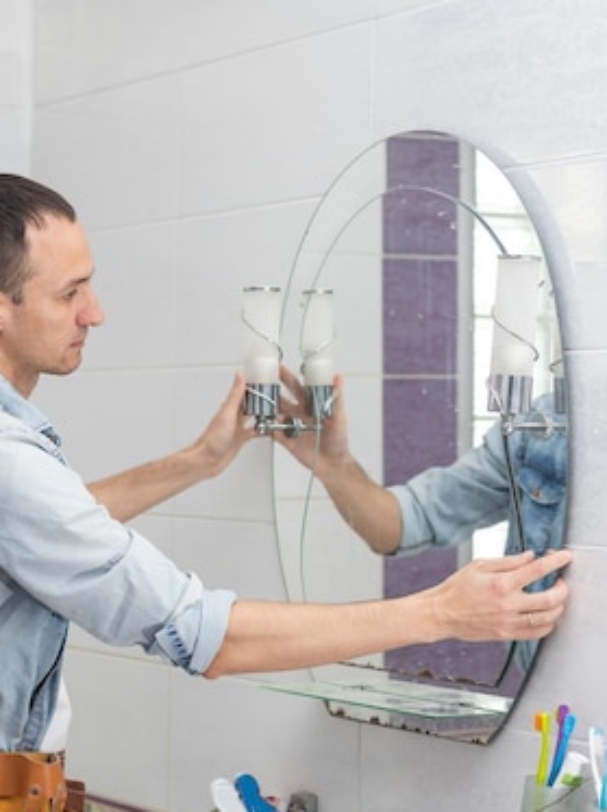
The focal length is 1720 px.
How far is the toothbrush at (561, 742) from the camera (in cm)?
209.2
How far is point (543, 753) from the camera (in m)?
2.123
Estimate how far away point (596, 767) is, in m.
2.070
